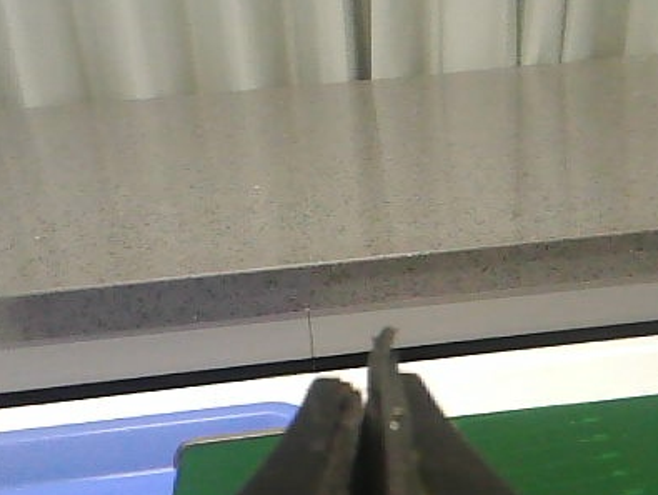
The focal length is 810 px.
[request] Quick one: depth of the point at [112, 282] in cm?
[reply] 62.0 cm.
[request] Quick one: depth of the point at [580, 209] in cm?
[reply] 66.9 cm.
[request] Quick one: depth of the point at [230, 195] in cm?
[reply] 78.6 cm.
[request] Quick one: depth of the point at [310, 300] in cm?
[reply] 63.1 cm.
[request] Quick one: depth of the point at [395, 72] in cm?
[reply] 126.2 cm.
